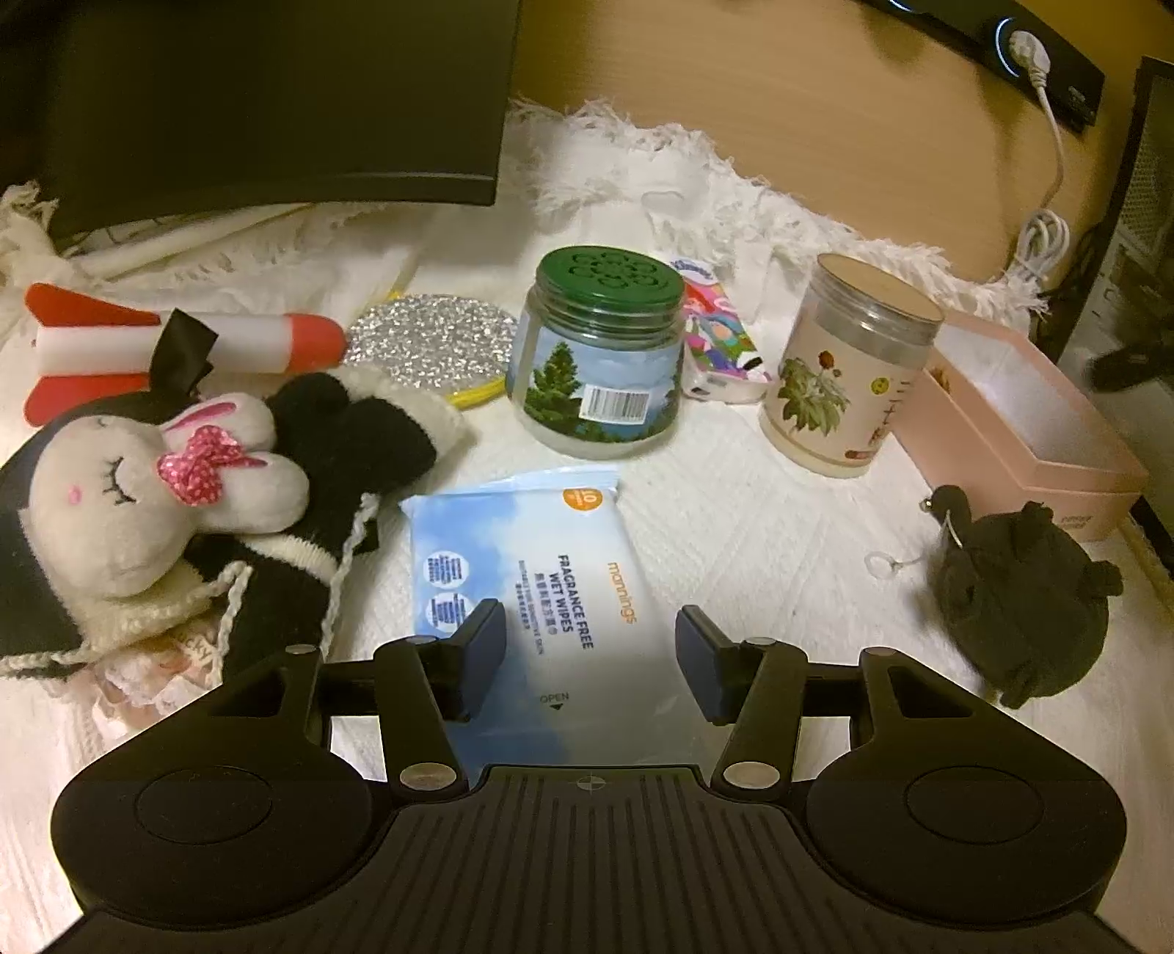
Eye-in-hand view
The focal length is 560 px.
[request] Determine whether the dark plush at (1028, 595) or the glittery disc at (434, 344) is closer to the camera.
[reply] The dark plush
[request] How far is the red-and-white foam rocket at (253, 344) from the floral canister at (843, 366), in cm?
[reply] Approx. 27.3 cm
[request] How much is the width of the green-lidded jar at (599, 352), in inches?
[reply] Approx. 2.8 in
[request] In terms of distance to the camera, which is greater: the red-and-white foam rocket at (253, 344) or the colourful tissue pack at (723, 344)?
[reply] The colourful tissue pack
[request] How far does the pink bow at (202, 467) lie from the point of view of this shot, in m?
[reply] Approx. 0.129 m
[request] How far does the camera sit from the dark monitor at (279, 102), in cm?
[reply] Approx. 22.4 cm
